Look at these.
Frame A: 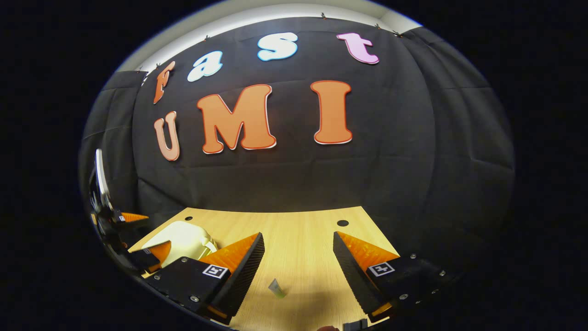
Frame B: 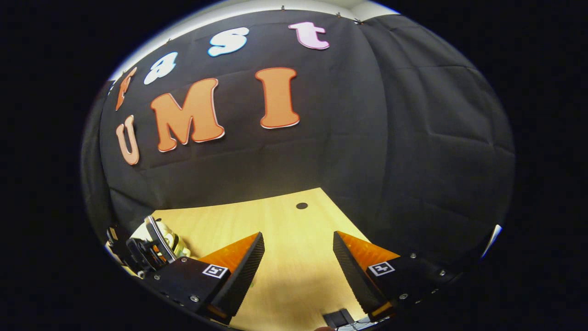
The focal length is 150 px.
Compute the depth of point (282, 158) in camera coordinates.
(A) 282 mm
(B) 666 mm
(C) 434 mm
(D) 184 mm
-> (B) 666 mm
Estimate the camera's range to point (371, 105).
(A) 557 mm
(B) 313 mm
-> (A) 557 mm
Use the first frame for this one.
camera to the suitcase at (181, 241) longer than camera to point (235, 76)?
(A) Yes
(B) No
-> (B) No
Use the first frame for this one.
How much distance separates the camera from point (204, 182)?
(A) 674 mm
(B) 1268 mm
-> (A) 674 mm
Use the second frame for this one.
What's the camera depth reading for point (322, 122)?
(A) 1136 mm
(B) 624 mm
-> (B) 624 mm
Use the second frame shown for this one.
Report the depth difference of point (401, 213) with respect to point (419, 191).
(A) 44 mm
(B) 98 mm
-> (B) 98 mm
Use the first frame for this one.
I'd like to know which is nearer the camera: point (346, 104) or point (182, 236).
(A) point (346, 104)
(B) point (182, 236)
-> (B) point (182, 236)
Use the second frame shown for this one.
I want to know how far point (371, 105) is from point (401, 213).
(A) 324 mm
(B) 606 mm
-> (B) 606 mm
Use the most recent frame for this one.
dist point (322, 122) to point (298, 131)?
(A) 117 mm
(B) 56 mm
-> (A) 117 mm
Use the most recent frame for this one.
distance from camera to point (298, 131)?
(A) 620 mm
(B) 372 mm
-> (A) 620 mm
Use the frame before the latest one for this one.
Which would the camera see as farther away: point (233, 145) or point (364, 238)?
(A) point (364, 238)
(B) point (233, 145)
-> (B) point (233, 145)
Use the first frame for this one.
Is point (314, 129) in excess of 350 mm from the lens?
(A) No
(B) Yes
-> (B) Yes
